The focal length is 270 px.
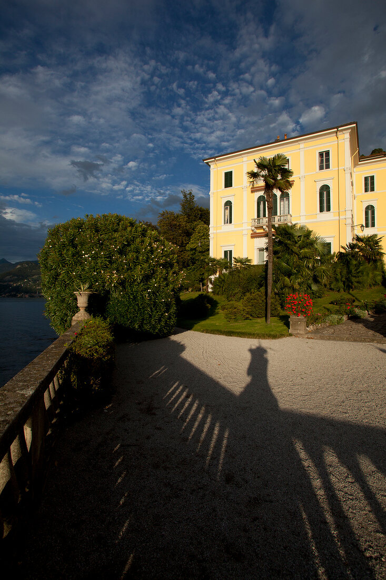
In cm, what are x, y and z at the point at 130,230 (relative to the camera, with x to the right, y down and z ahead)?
(-227, -216, 991)

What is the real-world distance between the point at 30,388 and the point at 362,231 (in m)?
30.6

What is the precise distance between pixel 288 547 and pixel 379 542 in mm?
748

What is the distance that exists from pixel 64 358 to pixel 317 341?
871 centimetres

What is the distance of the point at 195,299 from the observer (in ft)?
54.5

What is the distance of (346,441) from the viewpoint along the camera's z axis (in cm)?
358

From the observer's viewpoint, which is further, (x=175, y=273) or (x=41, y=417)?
(x=175, y=273)

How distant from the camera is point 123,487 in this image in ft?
8.94

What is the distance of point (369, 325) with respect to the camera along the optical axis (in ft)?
38.8

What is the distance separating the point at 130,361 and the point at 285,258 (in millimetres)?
11656

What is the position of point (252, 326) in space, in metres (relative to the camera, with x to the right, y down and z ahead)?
(2.80, 1.70, 12.77)

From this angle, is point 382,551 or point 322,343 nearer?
point 382,551

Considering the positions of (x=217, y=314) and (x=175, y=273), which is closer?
(x=175, y=273)

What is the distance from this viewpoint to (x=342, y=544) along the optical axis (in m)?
2.11

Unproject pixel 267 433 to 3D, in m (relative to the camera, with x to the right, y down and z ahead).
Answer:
(1.05, 2.01, 3.82)

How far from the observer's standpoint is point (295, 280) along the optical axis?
15312mm

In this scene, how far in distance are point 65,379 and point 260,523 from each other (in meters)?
3.12

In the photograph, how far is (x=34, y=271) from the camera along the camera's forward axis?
71.1 m

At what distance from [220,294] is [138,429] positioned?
1944 centimetres

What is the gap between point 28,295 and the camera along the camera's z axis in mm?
64750

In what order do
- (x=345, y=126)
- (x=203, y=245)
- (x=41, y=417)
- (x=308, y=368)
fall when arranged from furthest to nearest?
(x=203, y=245) > (x=345, y=126) > (x=308, y=368) > (x=41, y=417)

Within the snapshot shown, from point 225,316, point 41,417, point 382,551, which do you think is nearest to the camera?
point 382,551

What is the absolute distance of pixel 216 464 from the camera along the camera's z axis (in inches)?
122
